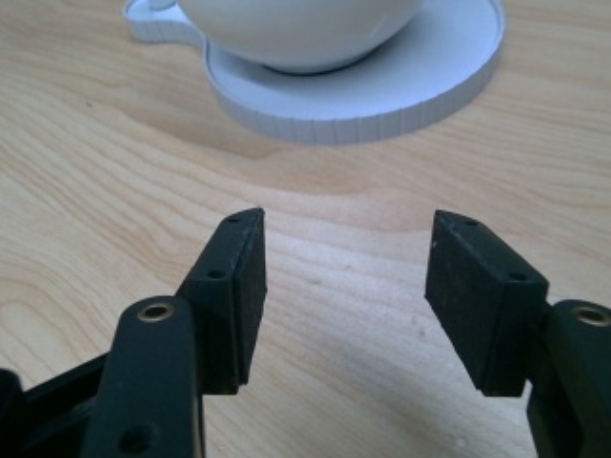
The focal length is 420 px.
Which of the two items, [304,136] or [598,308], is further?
[304,136]

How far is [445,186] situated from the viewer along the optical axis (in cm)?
17.4

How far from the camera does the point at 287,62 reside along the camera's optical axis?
0.19 meters

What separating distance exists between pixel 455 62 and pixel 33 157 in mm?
230

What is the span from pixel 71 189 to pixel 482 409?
0.675 ft

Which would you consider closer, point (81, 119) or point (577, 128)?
point (577, 128)

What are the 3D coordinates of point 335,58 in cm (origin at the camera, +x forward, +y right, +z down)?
(19.2, 1.4, -7.9)

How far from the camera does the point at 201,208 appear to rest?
18.9 centimetres

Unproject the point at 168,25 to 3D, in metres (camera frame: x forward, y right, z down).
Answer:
(0.278, -0.091, -0.136)

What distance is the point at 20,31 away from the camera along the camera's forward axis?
1.099ft

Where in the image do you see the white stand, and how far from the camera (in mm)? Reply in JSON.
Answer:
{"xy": [359, 94], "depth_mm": 196}

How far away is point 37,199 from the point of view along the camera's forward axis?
0.21 m

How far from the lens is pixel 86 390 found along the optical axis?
0.07 m

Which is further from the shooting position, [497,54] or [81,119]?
[81,119]

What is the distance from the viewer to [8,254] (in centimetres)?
19.1

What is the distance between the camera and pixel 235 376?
78 mm

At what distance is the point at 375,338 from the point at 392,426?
28 millimetres

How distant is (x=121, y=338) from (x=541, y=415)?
6.8cm
